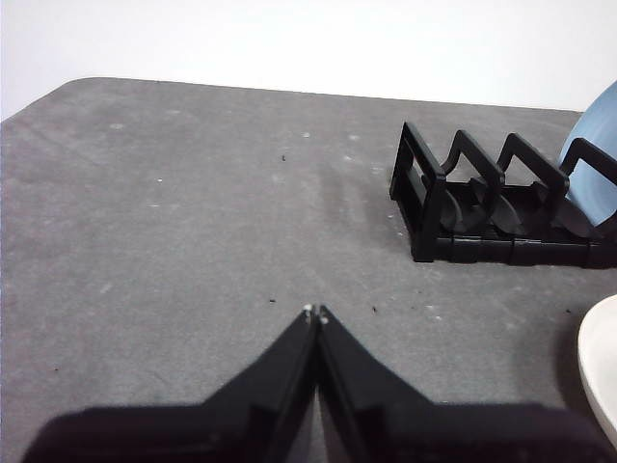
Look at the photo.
**So is pixel <322, 125> further from the camera than 10 in, would you say?**
Yes.

**Estimate the distance between the camera and pixel <544, 43>. Use inches. Just the number.**
28.3

**Distance from camera to pixel <555, 340>: does it exceed 30 in?**
No.

